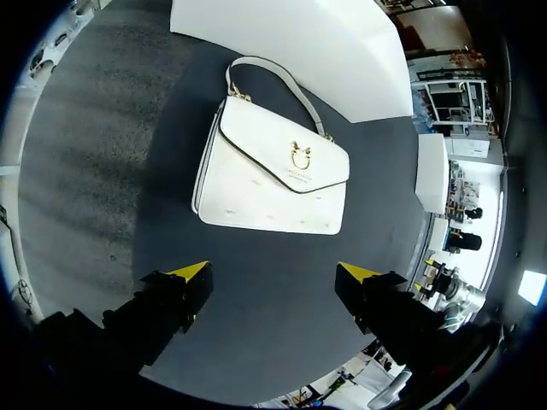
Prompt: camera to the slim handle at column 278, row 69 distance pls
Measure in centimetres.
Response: Depth: 22.1 centimetres.

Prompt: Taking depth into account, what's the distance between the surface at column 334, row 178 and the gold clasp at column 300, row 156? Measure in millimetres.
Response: That's roughly 63 millimetres.

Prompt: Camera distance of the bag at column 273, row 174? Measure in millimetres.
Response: The camera is 183 millimetres from the bag at column 273, row 174.

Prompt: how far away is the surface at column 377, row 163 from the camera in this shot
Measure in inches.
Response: It's roughly 16.2 inches from the lens.

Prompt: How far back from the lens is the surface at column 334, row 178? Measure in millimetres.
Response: Around 232 millimetres.

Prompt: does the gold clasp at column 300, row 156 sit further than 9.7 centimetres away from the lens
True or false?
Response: True.

